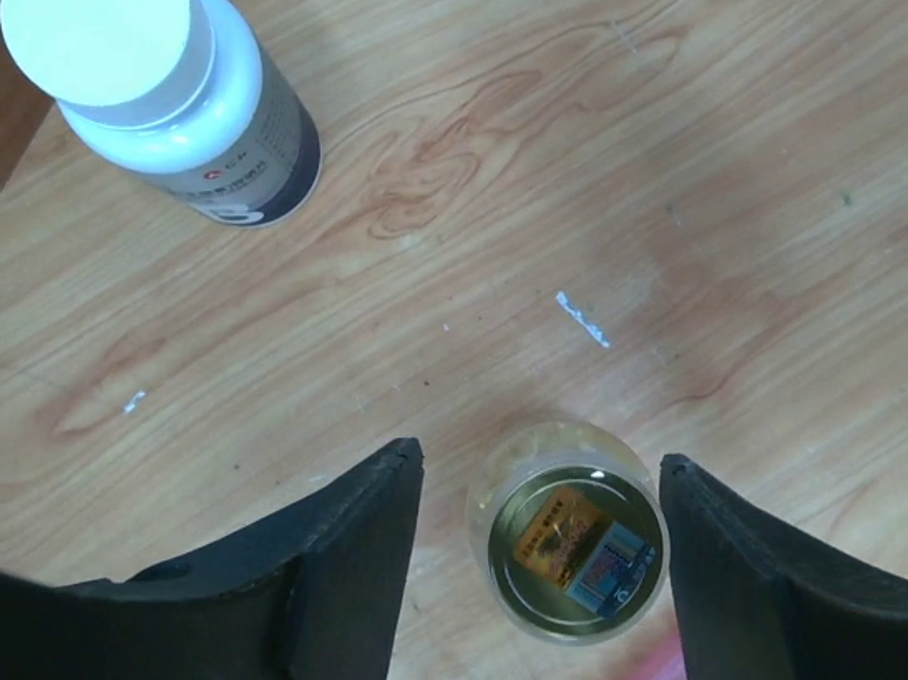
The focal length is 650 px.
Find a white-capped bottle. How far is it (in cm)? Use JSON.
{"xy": [153, 67], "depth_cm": 13.7}
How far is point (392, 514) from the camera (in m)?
0.12
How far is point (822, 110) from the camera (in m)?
0.24
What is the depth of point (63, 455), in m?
0.22
